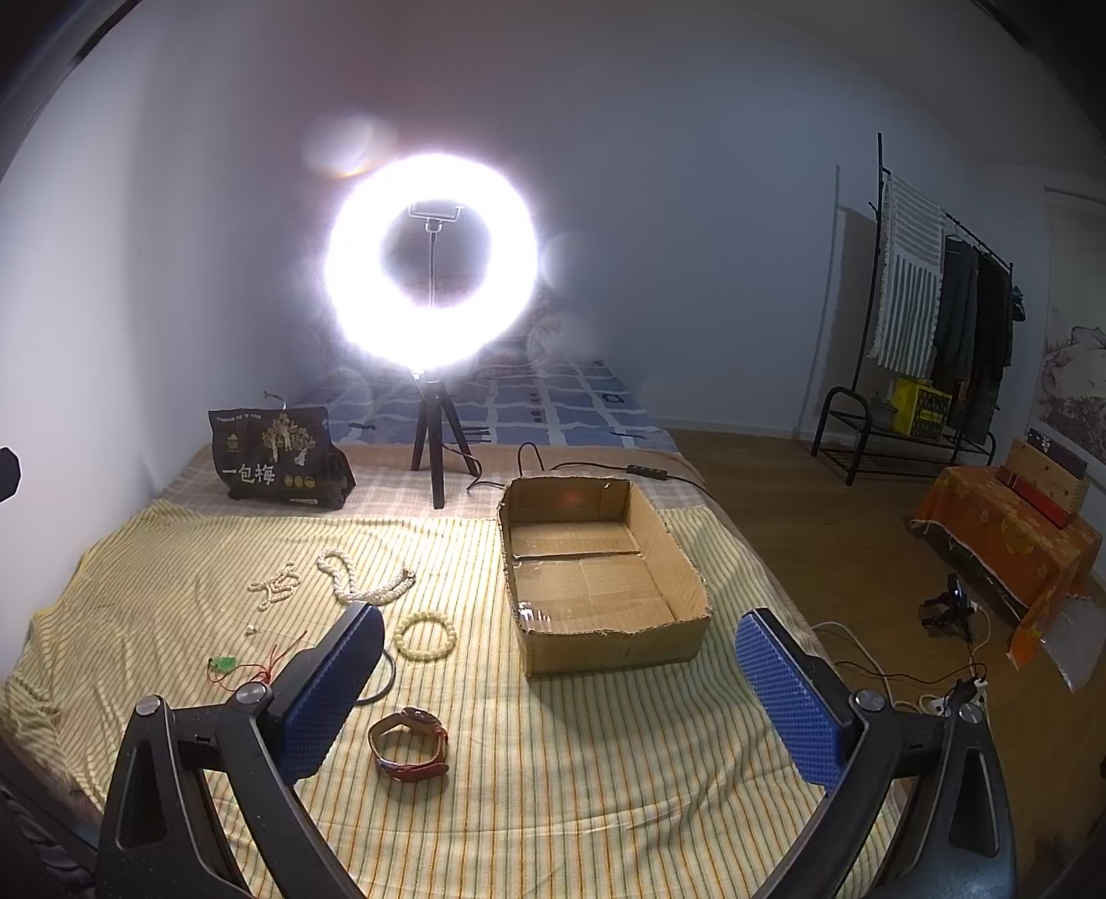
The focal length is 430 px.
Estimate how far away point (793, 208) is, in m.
1.520
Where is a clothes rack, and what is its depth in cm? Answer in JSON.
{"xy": [889, 463], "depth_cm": 184.6}
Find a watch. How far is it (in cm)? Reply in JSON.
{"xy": [416, 719], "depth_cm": 27.2}
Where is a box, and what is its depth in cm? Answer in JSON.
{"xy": [605, 588], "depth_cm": 44.7}
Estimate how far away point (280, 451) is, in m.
0.519
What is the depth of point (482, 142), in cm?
135.6
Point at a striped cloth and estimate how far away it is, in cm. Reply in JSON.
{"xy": [647, 781], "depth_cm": 25.0}
